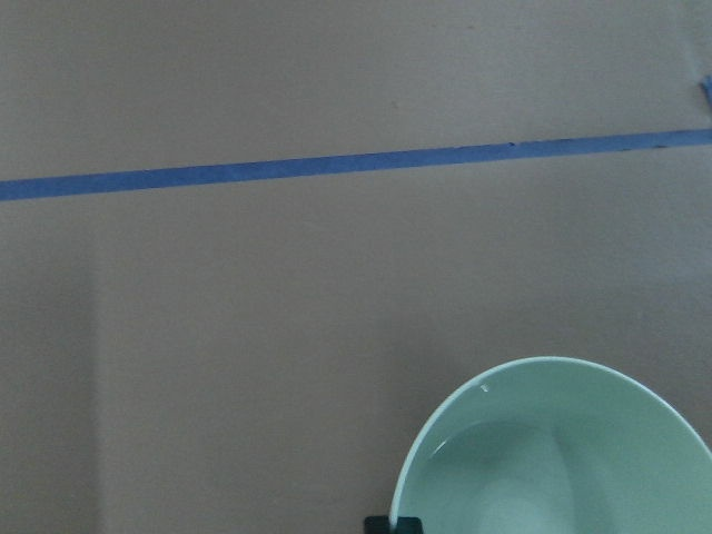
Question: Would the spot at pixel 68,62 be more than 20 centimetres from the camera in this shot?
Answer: yep

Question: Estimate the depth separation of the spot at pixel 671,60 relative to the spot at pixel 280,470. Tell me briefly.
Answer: Estimated 11.9 centimetres.

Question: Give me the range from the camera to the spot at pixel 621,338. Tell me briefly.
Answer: Approximately 28.9 centimetres.

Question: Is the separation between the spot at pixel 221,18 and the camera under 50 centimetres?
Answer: yep

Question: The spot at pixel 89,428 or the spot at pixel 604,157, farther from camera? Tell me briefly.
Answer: That would be the spot at pixel 604,157.

